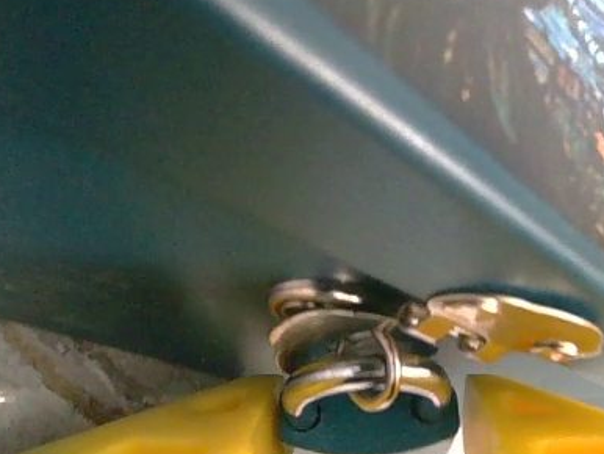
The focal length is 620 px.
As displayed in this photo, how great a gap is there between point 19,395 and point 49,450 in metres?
0.017

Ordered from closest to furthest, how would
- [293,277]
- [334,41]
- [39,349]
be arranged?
1. [334,41]
2. [293,277]
3. [39,349]

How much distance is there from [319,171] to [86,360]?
66 mm

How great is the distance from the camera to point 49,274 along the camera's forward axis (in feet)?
0.230

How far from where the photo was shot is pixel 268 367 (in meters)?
0.102

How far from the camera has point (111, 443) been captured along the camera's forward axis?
2.89 inches

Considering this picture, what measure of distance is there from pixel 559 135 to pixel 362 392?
0.039 meters

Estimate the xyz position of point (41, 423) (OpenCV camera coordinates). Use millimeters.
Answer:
(-35, 26, 88)

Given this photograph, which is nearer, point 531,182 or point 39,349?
point 531,182

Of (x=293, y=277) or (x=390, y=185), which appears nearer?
(x=390, y=185)

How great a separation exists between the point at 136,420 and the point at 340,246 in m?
0.043

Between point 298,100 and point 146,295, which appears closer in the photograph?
point 298,100

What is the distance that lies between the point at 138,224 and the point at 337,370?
0.099 ft

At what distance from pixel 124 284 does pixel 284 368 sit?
0.078 feet

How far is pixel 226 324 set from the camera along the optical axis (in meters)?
0.083

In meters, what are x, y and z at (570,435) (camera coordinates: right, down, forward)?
(0.031, 0.024, 0.070)

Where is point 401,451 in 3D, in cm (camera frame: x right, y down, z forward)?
(1.3, 2.9, 8.1)

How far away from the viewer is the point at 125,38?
32 mm

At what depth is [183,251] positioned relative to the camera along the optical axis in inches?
2.45

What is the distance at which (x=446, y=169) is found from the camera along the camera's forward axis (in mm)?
41

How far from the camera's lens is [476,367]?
3.68 inches

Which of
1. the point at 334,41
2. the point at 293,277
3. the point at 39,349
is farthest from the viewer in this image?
the point at 39,349

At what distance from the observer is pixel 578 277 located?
0.173ft
